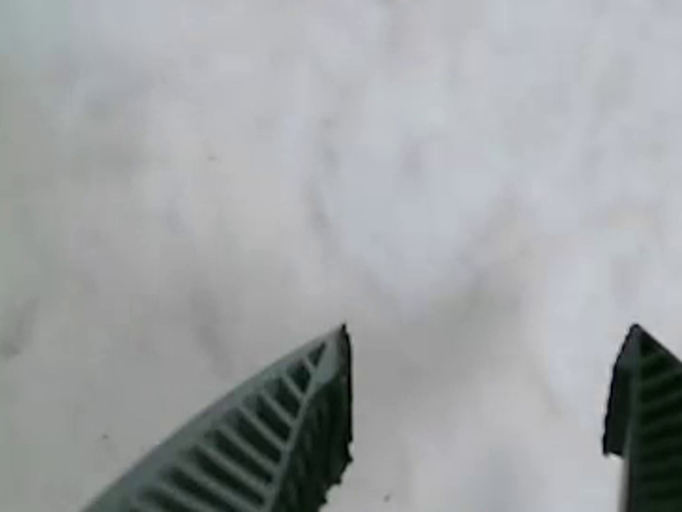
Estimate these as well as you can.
What is the depth value of the surface at column 120, row 132?
6.0 inches
Measure the surface at column 246, row 269 to the surface at column 677, row 218, straight line.
2.8 inches
Is the surface at column 538, row 36 nearer the camera than the surface at column 643, row 432, or is it the reverse?
The surface at column 643, row 432
Length of the straight line joining the surface at column 332, row 49 and the surface at column 120, row 132?
1.6 inches
Along the viewing direction, how far away is the surface at column 246, row 269?
5.8 inches
Give an estimate of the distance between the surface at column 643, row 432 and the surface at column 538, row 36.
2.6 inches
From the camera, how far is the surface at column 478, row 497?
5.4 inches
What depth does the camera see the surface at column 332, row 49 at?
5.6 inches
